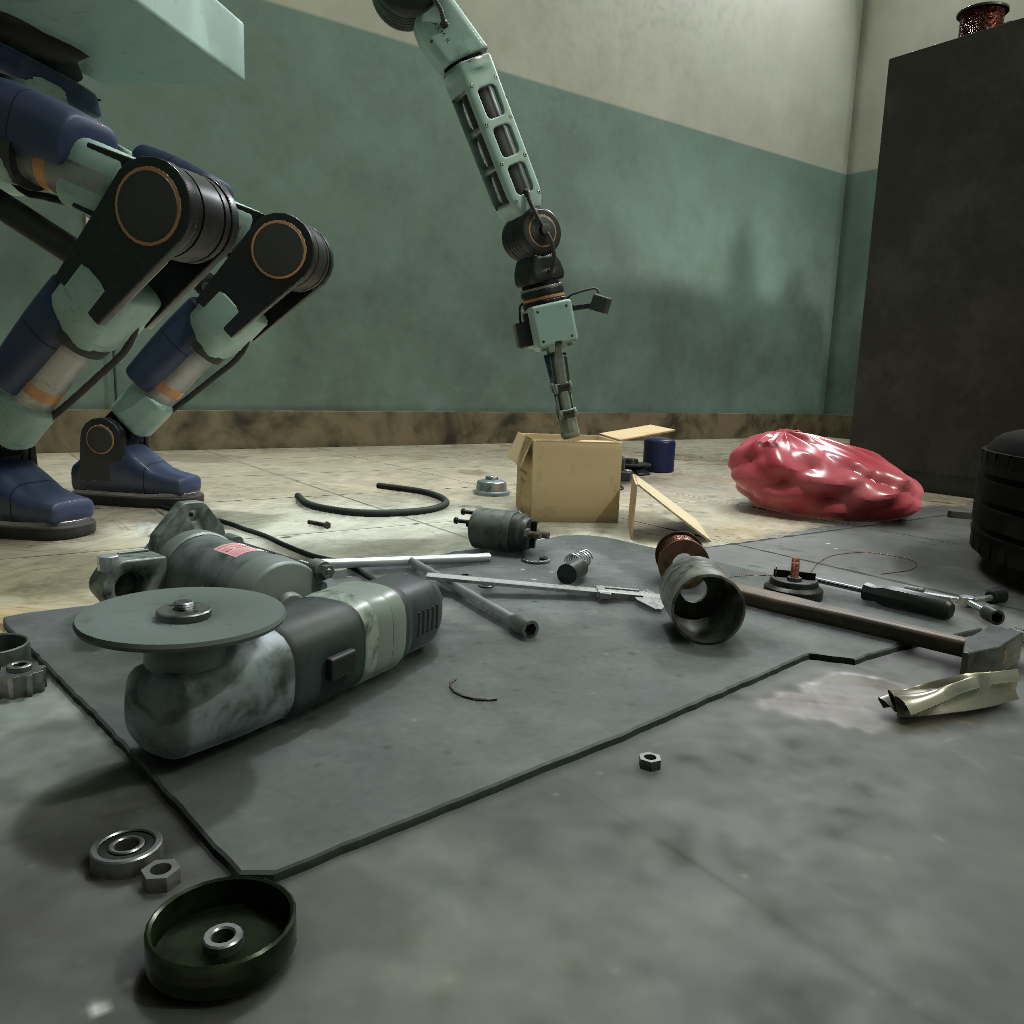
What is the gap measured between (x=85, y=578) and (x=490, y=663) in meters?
0.45

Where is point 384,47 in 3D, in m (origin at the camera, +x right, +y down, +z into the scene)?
(-0.343, -1.249, 2.187)

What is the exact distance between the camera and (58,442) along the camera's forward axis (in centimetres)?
187.6

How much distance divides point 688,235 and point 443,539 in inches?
89.94

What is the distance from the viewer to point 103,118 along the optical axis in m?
1.84

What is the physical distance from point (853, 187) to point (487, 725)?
3.58m

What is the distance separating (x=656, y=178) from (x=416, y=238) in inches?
38.88

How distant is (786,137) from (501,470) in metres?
2.19

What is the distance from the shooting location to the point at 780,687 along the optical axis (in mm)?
570

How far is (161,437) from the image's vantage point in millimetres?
2003

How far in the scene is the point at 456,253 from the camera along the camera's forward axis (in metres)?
2.41

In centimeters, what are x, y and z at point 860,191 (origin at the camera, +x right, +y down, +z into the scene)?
(144.6, -133.0, 337.5)

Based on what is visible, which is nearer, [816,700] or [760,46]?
[816,700]

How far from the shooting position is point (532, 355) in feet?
8.61

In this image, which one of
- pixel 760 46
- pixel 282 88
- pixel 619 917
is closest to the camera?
pixel 619 917

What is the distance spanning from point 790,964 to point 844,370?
3539mm

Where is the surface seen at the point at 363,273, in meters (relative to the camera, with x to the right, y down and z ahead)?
(-0.411, -0.660, 2.250)

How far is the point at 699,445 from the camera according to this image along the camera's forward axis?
2815 millimetres

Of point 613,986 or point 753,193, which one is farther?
point 753,193

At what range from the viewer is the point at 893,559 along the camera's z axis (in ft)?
3.34

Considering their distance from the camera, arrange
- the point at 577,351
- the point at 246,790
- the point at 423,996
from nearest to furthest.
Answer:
the point at 423,996 → the point at 246,790 → the point at 577,351

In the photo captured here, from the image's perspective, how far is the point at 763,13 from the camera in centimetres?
299.3

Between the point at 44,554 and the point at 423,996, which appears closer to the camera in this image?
the point at 423,996
